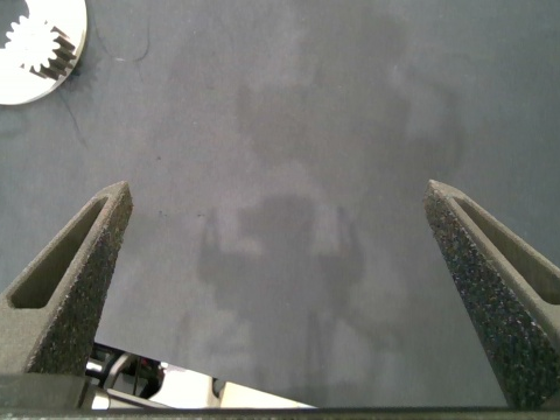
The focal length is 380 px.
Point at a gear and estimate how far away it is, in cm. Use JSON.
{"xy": [41, 44], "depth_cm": 27.8}
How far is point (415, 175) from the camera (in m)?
0.30
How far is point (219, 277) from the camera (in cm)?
31.4
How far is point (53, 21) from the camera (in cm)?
30.4
